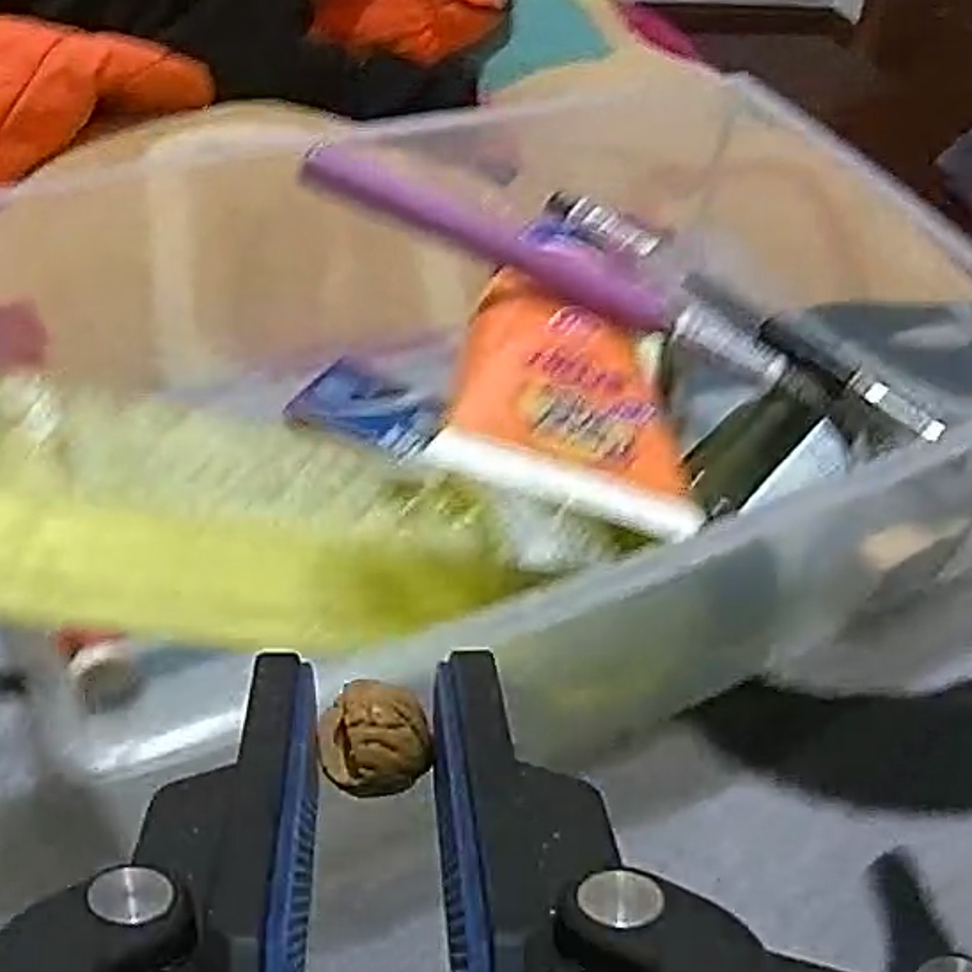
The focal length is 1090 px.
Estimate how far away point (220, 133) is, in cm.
52.5
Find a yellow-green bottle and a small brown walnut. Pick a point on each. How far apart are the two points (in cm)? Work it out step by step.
Yellow-green bottle: at (96, 509), depth ≈ 15.0 cm
Small brown walnut: at (375, 744), depth ≈ 11.4 cm
Offset in the image plane ≈ 4.5 cm
Depth offset = 15.0 - 11.4 = 3.6 cm
Straight-line distance = √(offset in the image plane² + depth offset²) = √(4.5² + 3.6²) = 5.8 cm
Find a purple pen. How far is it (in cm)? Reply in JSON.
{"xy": [485, 235], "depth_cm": 26.5}
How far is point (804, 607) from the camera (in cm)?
23.0
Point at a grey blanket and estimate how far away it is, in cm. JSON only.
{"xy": [912, 864], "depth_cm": 21.3}
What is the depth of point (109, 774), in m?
0.144
